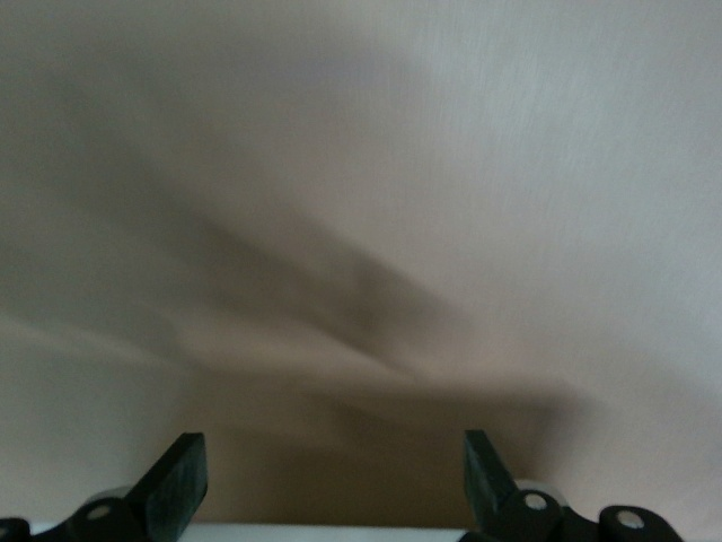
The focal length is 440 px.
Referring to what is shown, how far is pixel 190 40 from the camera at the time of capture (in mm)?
143

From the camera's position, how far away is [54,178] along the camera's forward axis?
6.42 inches

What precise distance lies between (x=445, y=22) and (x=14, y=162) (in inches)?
6.38

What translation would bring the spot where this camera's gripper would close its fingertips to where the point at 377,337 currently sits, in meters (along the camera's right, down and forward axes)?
(0.016, -0.034, 0.036)

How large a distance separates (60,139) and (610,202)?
0.209 metres

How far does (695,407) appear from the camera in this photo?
0.737 ft

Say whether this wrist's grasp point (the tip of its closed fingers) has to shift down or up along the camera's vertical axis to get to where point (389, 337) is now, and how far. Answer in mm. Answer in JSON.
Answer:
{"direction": "up", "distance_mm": 34}

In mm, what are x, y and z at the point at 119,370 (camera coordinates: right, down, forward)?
(-116, 45, 205)

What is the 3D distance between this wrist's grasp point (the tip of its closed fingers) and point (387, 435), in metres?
0.072

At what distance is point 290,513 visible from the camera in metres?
0.258

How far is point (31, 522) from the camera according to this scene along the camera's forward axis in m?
0.254

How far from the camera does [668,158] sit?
0.540 feet

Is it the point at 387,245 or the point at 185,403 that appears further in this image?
the point at 185,403

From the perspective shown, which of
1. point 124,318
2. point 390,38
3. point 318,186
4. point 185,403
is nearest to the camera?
point 390,38

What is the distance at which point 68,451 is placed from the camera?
0.229m

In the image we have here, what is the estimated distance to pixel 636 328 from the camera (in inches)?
7.91

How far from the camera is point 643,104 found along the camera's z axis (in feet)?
0.511

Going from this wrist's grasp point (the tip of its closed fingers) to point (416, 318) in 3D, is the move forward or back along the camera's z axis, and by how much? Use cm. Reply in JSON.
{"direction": "forward", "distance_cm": 3.1}

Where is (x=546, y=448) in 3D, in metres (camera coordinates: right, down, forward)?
(0.099, 0.094, 0.237)

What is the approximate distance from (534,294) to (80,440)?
0.781ft

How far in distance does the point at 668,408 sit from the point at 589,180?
139mm

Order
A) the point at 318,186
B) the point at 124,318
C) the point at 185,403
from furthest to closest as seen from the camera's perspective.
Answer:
the point at 185,403 > the point at 124,318 > the point at 318,186

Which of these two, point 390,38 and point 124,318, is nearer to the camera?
point 390,38

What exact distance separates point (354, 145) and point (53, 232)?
0.125 m

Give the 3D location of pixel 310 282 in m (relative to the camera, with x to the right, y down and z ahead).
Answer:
(-0.023, 0.003, 0.186)

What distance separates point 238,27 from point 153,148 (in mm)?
53

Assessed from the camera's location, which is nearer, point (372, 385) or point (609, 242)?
point (609, 242)
